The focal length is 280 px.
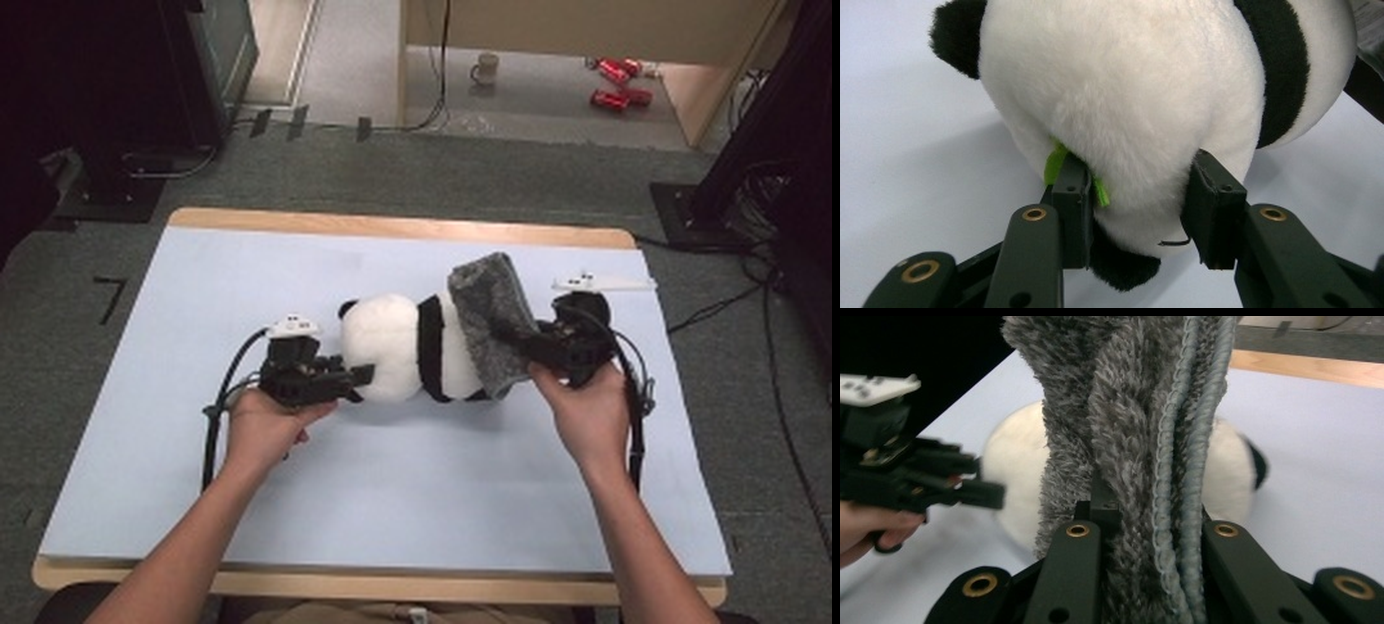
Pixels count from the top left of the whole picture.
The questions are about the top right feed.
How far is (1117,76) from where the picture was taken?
73mm

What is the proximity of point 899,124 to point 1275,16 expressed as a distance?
0.19 meters

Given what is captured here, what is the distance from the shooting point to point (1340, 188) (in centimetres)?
26.7

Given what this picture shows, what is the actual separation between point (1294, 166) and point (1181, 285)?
0.587 feet

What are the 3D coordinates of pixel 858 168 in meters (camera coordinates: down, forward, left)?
(0.007, 0.132, 0.122)

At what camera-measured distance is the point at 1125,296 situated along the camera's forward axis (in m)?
0.14

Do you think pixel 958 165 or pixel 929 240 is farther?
pixel 958 165

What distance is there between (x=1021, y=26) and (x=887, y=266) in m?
0.12

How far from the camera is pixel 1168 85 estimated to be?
8.4cm

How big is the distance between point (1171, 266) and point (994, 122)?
5.41 inches

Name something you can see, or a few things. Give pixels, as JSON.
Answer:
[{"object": "small green tag", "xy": [1054, 165]}]

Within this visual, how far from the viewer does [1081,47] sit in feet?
0.24

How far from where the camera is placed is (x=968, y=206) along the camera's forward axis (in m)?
0.14

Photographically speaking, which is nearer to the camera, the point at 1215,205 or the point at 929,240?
the point at 1215,205

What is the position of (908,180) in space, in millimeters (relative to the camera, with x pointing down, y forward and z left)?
(13, 137, 101)

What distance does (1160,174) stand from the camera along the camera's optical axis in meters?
0.08

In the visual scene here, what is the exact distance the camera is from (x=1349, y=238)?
0.23m

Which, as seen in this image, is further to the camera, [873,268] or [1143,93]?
[873,268]
